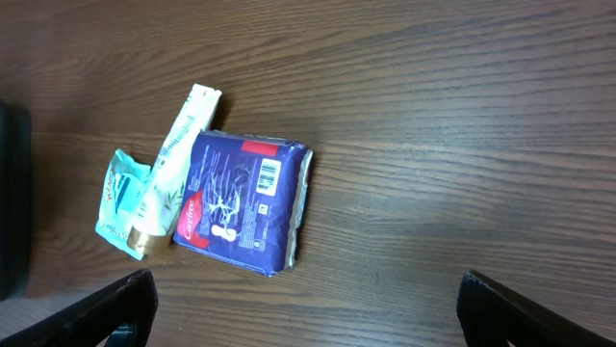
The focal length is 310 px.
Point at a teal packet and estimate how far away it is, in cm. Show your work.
Location: (127, 173)
Edges: (118, 248), (126, 155)
Apparent size = √((126 - 118)² + (248 - 155)²) = 93 px
Physical size ≈ 12.4 cm
Depth = focal length · physical size / apparent size = 310 · 12.4 / 93 = 41.3 cm
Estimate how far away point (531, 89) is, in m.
0.269
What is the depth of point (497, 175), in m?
0.275
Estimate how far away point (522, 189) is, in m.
0.267
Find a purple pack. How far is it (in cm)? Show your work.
Location: (246, 179)
Edges: (231, 263), (254, 137)
Apparent size = √((254 - 231)² + (263 - 137)²) = 128 px
Physical size ≈ 12.5 cm
Depth = focal length · physical size / apparent size = 310 · 12.5 / 128 = 30.3 cm
